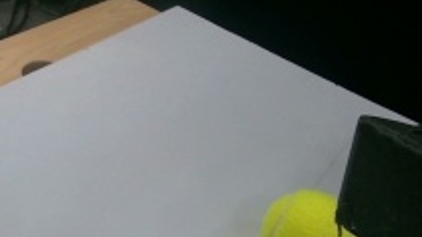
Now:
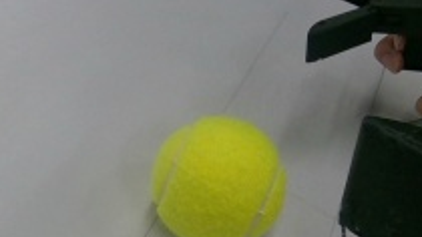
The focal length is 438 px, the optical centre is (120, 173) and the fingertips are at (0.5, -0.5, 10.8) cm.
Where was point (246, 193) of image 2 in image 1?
out of view
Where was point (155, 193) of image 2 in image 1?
out of view
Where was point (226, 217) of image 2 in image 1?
out of view
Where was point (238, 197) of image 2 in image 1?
out of view
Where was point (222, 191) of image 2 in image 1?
[315, 236]
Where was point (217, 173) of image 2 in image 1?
[312, 224]
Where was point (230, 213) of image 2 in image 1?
out of view
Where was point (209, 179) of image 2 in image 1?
[307, 227]
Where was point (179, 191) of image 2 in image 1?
[284, 234]
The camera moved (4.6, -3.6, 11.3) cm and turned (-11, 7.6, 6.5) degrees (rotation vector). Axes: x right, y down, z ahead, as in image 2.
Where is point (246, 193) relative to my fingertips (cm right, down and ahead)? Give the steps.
In image 1: out of view, so can't triangulate
Estimated depth ≈ 19.3 cm
Right of the camera = (x − centre x) × depth ÷ focal length = (246 − 120) × 19.3 ÷ 438 = 5.6 cm
Down from the camera = (y − centre y) × depth ÷ focal length = (193 − 173) × 19.3 ÷ 438 = 0.9 cm
Offset = (right, down, depth) − fingertips = (5.6, 0.9, 19.3) − (0.5, -0.5, 10.8) = (5.1, 1.4, 8.5) cm
Would closing now pinch that exact spot? no
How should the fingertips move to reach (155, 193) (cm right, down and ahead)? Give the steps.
In image 1: out of view, so can't triangulate
Estimated depth ≈ 21.9 cm
Right of the camera = (x − centre x) × depth ÷ focal length = (155 − 120) × 21.9 ÷ 438 = 1.8 cm
Down from the camera = (y − centre y) × depth ÷ focal length = (193 − 173) × 21.9 ÷ 438 = 1.0 cm
Offset = (right, down, depth) − fingertips = (1.8, 1.0, 21.9) − (0.5, -0.5, 10.8) = (1.3, 1.5, 11.1) cm
Would closing now pinch that exact spot? no
